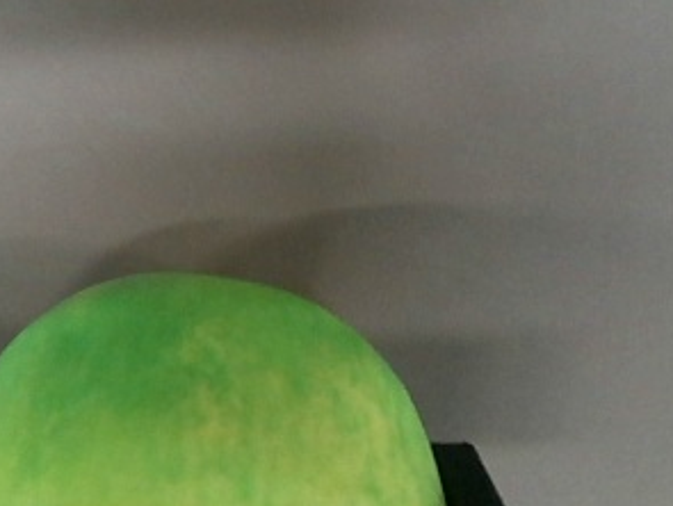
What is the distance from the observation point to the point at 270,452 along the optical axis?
11.5cm

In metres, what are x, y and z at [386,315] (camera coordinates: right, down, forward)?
(0.009, 0.012, 0.178)

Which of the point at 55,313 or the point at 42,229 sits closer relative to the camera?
the point at 55,313

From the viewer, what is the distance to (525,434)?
0.194 meters

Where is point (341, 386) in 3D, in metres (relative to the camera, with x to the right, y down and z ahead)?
(0.000, 0.018, 0.128)

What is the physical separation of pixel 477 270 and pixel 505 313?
11 millimetres

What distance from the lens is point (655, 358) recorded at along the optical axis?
0.185 metres

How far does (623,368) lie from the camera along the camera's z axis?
0.186m

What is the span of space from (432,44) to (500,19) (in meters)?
0.012

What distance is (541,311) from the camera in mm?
179

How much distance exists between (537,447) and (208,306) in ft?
0.308

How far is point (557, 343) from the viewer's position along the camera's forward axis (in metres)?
0.183

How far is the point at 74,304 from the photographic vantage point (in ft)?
0.446

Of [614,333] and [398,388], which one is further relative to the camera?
[614,333]

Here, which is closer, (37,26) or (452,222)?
(37,26)

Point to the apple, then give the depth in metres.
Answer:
(179, 472), 0.111 metres

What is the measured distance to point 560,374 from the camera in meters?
0.187
